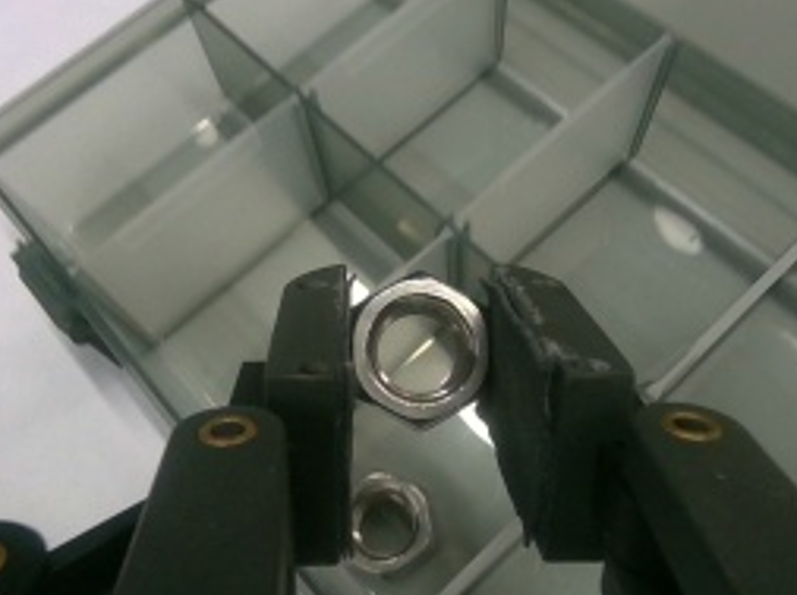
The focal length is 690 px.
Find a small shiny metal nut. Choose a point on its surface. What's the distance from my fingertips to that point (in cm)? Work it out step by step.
Where the fingertips would meet: pixel (424, 385), depth ≈ 11.2 cm
Small shiny metal nut: pixel (420, 297), depth ≈ 10.0 cm
Ahead = object depth − fingertip depth = 10.0 − 11.2 = -1.2 cm
Right of the fingertips ≈ -0.2 cm
Down from the fingertips ≈ -1.4 cm
Total distance = √(ahead² + right² + down²) = √((-1.2)² + (-0.2)² + (-1.4)²) = 1.9 cm
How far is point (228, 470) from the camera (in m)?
0.068
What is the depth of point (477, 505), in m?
0.155
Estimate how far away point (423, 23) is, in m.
0.162
